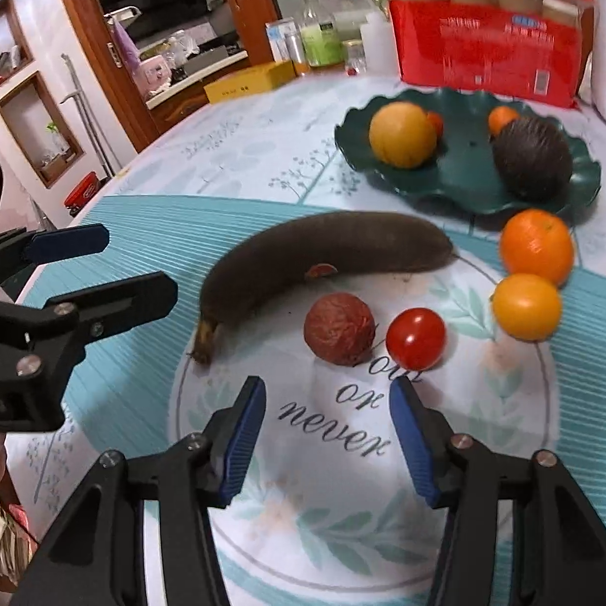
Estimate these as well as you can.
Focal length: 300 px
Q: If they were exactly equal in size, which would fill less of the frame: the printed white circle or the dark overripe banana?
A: the dark overripe banana
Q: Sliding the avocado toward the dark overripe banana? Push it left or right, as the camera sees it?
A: left
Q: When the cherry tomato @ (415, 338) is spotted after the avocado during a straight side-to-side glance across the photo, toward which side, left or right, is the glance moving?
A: left
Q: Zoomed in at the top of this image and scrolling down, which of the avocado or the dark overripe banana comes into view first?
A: the avocado
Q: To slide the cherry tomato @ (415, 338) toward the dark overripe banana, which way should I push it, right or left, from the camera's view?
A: left
